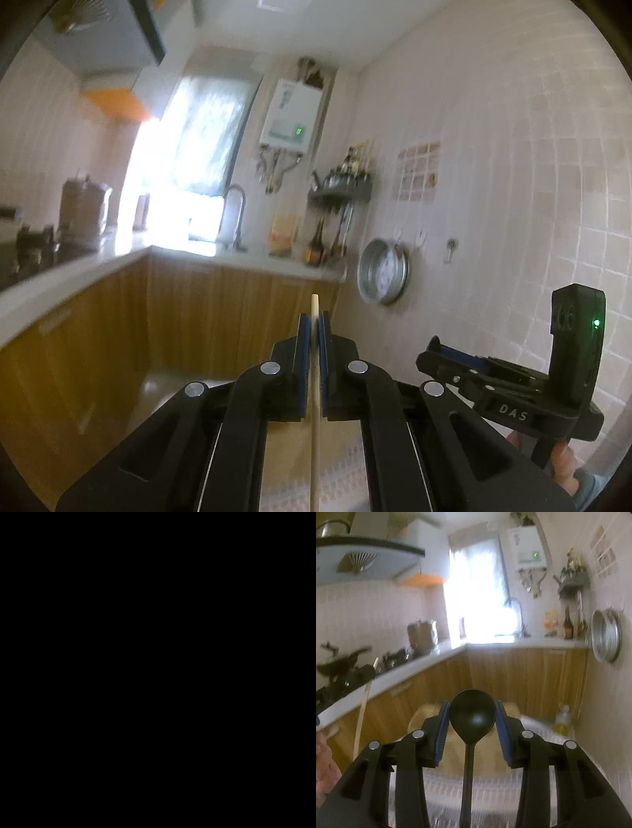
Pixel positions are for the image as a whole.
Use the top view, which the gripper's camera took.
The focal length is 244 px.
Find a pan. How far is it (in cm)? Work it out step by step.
Pixel: (382, 272)
Opposite edges: (376, 303), (389, 239)
Size in the image = sqrt((389 - 376)^2 + (303 - 239)^2) = 65 px
Physical size ≈ 25.4 cm
Depth = focal length * physical size / size in the image = 244 * 25.4 / 65 = 95.3 cm
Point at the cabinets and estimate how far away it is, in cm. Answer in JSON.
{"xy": [222, 315], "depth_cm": 117.6}
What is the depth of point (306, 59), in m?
1.439
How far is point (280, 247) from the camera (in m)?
1.694
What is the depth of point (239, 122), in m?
1.498
